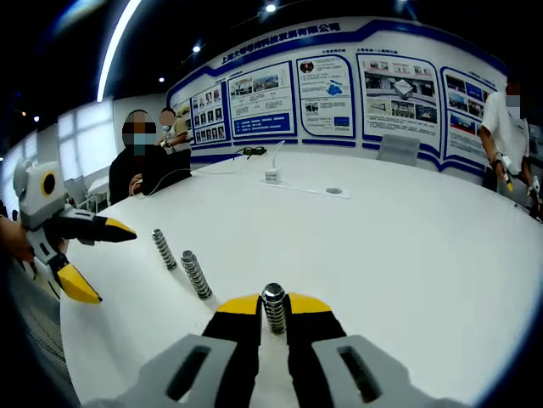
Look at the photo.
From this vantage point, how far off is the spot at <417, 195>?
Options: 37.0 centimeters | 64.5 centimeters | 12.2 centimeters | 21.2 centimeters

37.0 centimeters

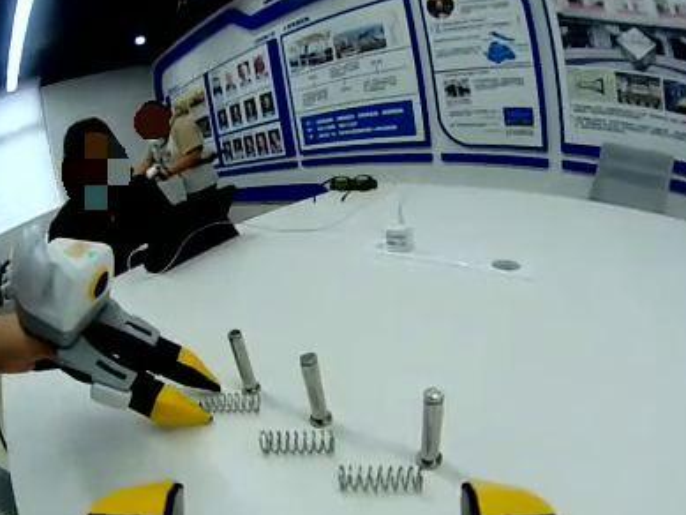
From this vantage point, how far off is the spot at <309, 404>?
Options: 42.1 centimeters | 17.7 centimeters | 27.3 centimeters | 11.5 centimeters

27.3 centimeters

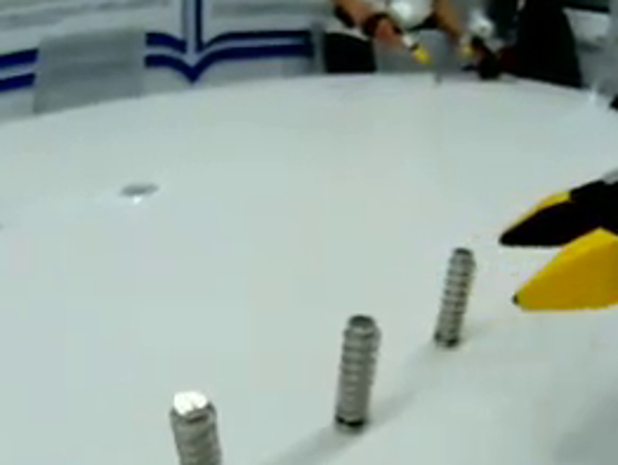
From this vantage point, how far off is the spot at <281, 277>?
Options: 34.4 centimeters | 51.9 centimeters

34.4 centimeters

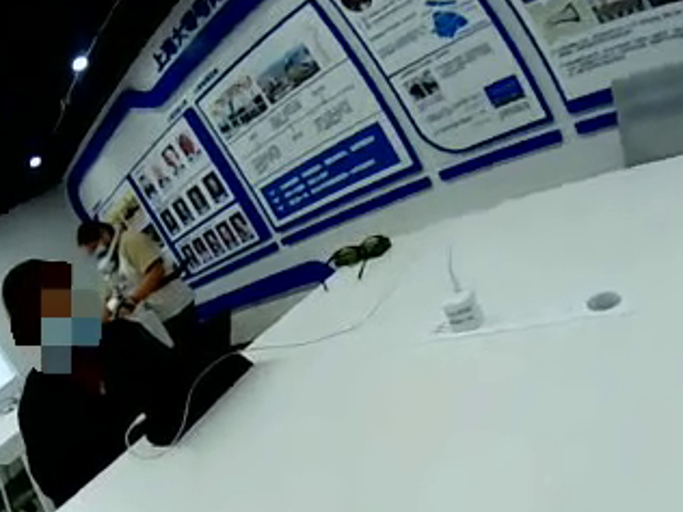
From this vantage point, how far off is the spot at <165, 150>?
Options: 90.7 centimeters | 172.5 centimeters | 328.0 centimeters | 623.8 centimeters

328.0 centimeters

